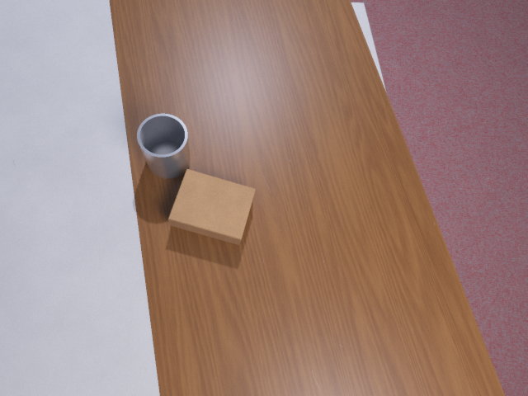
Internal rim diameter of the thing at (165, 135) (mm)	43 millimetres
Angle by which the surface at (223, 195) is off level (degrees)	0°
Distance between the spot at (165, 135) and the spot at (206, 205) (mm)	96 millimetres
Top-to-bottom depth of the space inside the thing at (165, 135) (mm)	50 millimetres
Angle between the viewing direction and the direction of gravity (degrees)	21°
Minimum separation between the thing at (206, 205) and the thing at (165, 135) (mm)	8 millimetres
